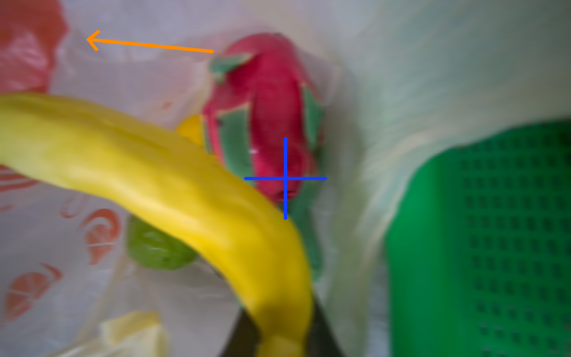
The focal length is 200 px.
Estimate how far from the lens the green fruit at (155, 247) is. 7.2 inches.
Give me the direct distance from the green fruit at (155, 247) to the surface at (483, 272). 9.7 inches.
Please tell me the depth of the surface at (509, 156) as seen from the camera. 5.0 inches.
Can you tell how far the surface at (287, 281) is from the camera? 2.8 inches.
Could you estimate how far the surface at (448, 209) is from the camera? 5.4 inches.
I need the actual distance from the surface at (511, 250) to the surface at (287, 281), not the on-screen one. 5.7 inches.
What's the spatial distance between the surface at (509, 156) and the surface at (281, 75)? 6.0 inches.
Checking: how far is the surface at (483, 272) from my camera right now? 4.9 inches.
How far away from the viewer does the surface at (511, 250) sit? 4.7 inches.
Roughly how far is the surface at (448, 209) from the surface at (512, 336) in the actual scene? 2.7 inches.
